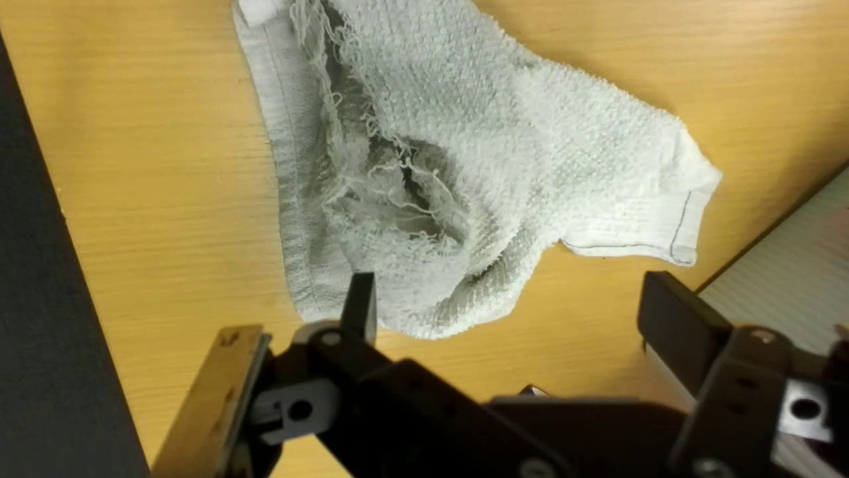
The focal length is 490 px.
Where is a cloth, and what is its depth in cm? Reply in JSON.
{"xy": [467, 155], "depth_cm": 22.9}
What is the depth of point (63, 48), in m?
0.246
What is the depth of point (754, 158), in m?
0.325
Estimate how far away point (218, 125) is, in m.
0.271
